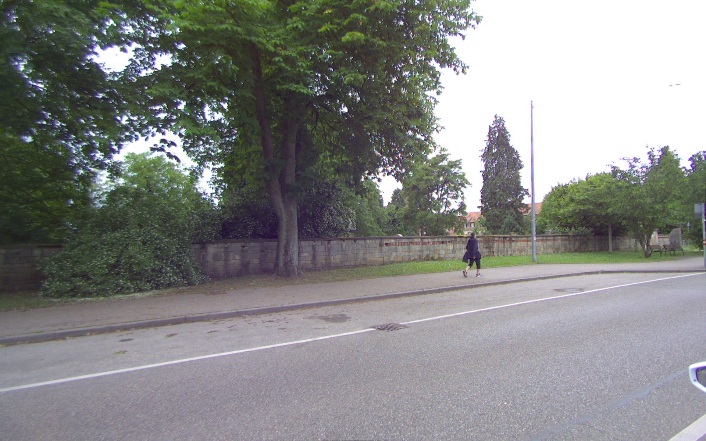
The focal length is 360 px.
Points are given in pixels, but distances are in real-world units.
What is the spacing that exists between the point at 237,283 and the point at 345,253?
629 centimetres

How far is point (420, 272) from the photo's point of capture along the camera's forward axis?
43.9ft

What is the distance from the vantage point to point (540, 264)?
16.1 metres

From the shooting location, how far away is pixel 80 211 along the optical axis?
10780 mm

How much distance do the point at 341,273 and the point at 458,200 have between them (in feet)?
160

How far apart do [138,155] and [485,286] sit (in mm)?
58254

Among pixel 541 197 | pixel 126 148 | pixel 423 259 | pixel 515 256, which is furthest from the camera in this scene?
pixel 126 148

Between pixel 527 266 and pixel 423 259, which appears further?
pixel 423 259

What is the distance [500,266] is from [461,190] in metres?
42.4

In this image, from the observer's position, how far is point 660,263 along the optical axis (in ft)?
55.3

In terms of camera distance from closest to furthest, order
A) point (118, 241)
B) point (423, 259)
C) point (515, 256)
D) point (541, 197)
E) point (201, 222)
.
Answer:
point (118, 241) < point (201, 222) < point (423, 259) < point (515, 256) < point (541, 197)

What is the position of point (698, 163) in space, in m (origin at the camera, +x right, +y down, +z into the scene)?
(24.70, -4.14, 26.09)

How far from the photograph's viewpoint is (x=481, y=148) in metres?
57.7

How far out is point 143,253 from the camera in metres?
9.56

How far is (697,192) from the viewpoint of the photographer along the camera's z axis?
27.0 metres

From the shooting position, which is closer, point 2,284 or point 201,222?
point 2,284

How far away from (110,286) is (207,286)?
91.7 inches

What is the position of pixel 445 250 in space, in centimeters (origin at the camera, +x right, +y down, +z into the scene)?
(497, 147, 1996)

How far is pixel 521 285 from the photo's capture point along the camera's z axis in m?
11.0

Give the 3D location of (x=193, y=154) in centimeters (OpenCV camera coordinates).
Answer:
(-725, -294, 1624)

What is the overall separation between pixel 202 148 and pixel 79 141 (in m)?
6.05

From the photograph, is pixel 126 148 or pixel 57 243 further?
pixel 126 148

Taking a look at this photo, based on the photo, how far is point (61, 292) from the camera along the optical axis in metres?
8.96
